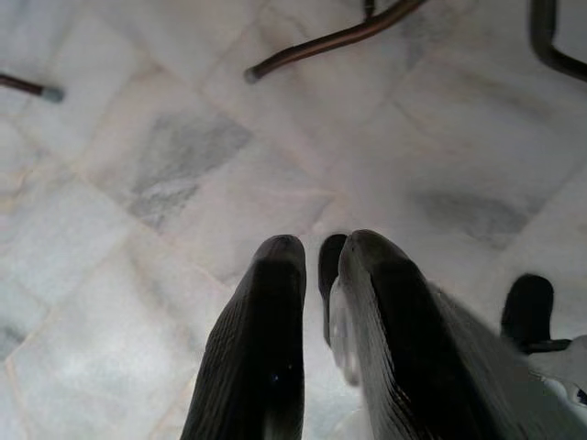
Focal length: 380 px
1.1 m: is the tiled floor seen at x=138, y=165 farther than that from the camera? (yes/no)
no
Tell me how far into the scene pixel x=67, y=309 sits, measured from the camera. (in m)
0.674
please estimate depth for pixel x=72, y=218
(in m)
0.678
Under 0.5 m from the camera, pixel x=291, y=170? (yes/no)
no
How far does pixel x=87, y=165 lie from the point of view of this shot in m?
0.679
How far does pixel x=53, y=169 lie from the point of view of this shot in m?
0.685
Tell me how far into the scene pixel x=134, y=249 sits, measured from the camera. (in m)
0.666
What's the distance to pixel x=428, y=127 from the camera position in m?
0.638
